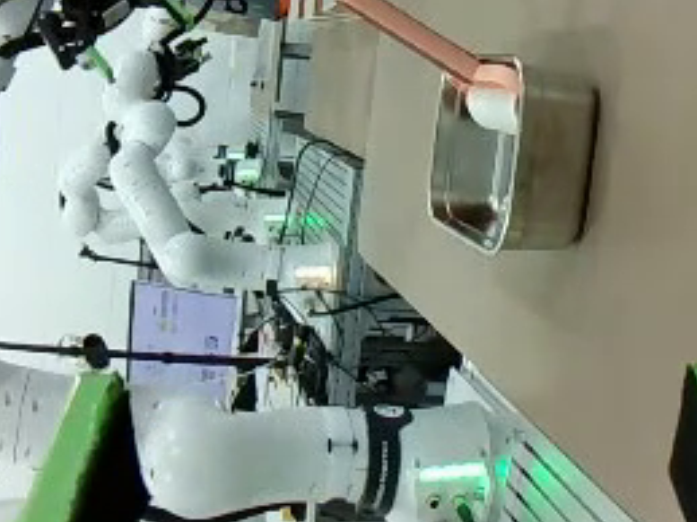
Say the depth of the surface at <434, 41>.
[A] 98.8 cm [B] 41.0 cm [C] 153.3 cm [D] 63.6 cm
D
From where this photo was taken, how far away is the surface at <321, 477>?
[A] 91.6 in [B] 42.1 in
B
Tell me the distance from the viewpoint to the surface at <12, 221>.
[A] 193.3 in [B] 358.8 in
A
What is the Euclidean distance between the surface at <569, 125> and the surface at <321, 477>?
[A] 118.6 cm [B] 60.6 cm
B
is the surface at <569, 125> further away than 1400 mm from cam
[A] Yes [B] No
B
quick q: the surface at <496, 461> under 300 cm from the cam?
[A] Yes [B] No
A
